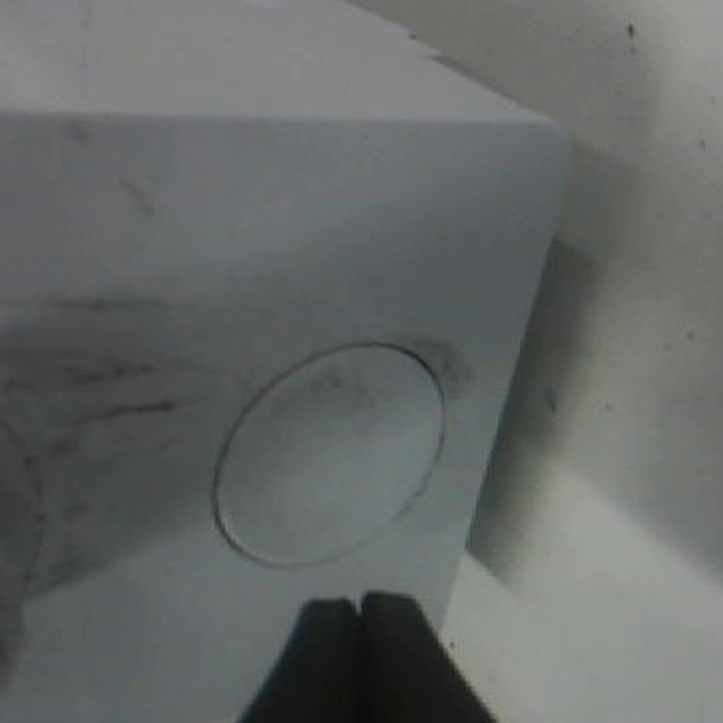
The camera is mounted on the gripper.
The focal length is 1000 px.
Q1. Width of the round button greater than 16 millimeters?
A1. Yes.

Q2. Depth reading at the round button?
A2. 142 millimeters.

